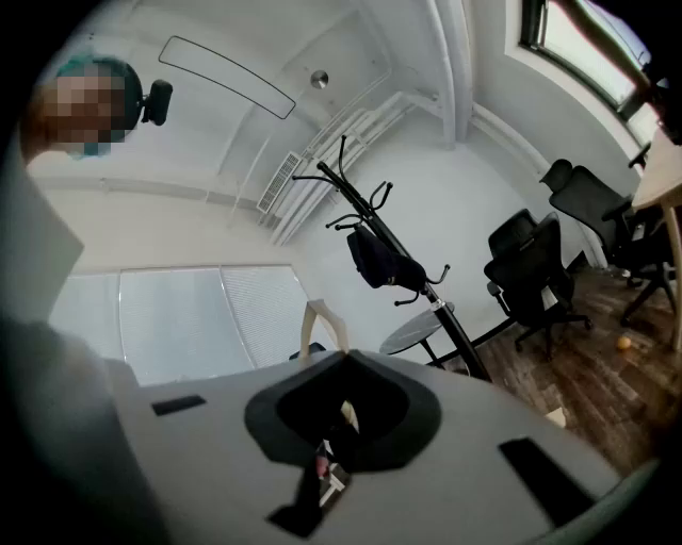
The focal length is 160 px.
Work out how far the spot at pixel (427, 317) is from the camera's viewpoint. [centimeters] 134.9cm.
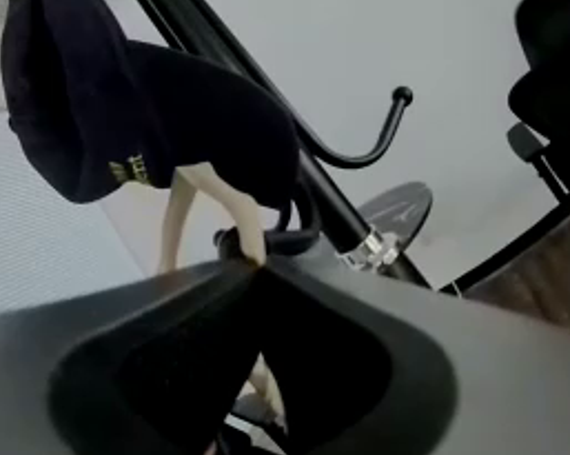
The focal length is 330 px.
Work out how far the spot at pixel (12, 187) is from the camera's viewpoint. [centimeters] 150.9cm.
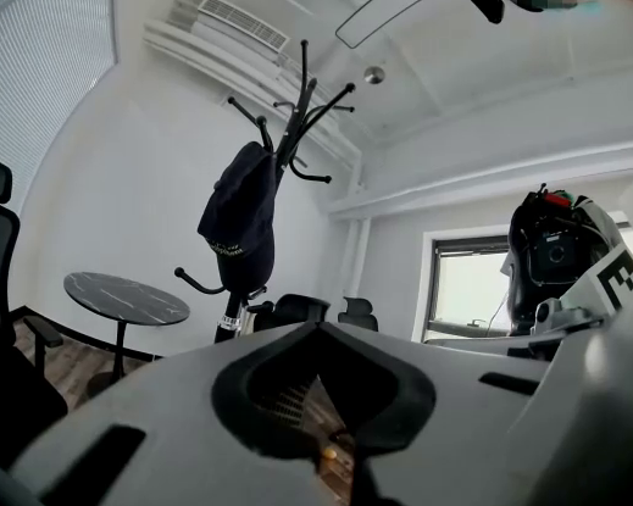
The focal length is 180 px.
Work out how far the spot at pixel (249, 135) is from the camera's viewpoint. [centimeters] 174.2cm.
